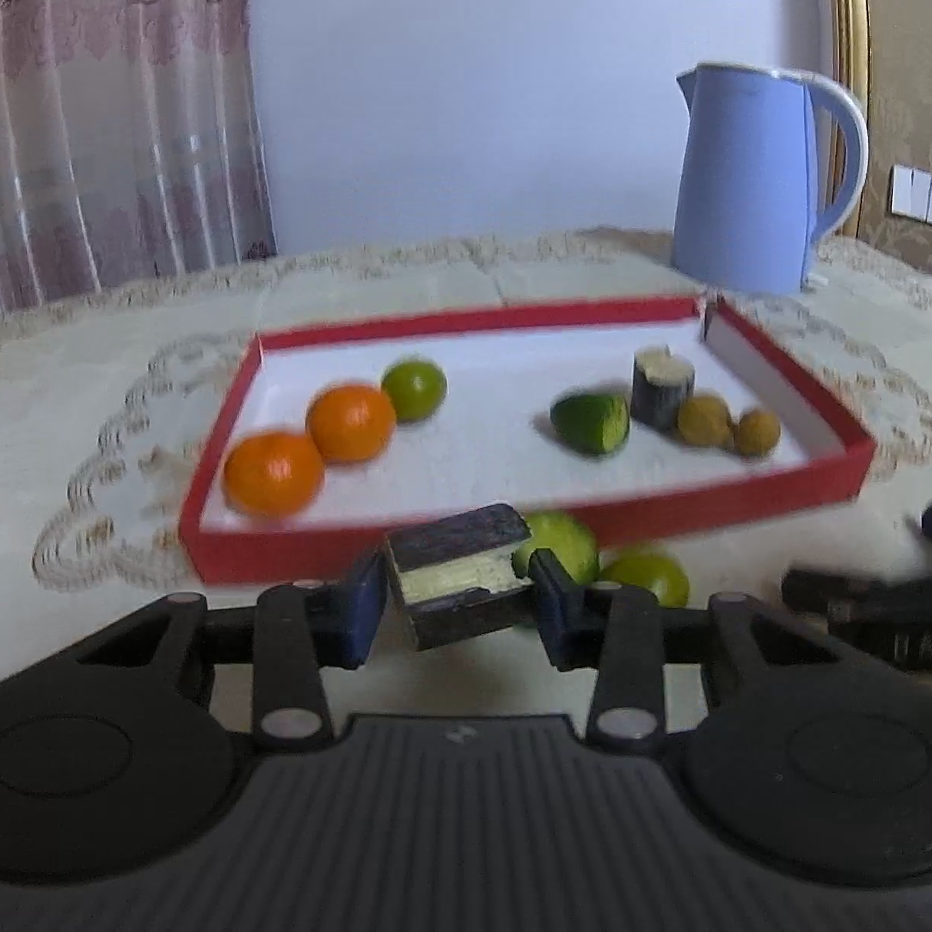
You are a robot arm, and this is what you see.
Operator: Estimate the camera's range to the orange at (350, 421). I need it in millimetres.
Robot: Depth: 261 mm.
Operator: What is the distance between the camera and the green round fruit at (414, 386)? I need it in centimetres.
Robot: I'd say 29.6 cm.
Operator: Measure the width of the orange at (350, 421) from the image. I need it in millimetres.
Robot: The orange at (350, 421): about 43 mm.
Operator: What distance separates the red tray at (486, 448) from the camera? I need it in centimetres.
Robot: I'd estimate 29.0 cm.
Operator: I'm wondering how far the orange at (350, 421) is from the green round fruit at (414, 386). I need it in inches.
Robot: roughly 1.9 in
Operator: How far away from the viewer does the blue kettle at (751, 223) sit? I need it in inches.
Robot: Estimated at 18.8 in.
